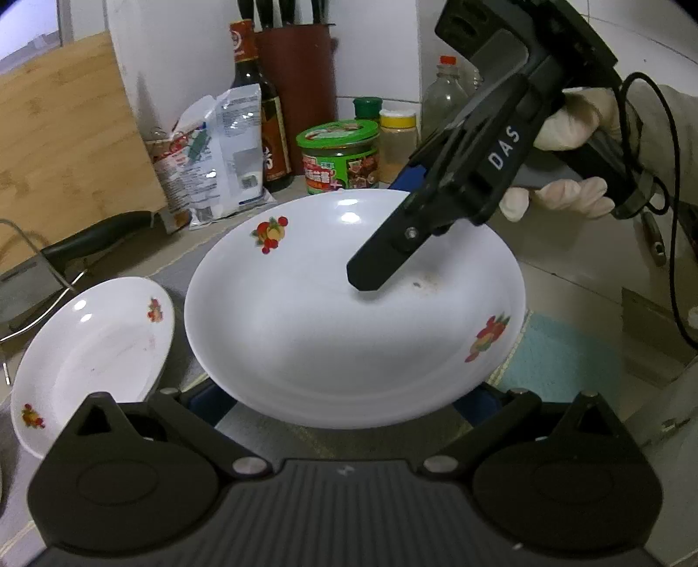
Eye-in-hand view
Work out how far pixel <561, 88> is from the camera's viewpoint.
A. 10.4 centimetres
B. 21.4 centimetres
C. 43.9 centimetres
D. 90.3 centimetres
A
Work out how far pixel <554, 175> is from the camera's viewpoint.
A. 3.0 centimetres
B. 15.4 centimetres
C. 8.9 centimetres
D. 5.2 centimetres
B
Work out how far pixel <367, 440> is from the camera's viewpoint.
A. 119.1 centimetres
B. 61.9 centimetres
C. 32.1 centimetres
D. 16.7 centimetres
D
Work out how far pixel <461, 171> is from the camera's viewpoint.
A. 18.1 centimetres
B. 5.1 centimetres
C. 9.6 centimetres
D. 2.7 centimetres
C
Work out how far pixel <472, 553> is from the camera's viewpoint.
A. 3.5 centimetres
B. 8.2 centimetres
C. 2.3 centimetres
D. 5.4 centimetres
A
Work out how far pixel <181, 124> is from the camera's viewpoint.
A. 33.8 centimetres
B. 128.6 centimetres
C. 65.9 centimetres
A
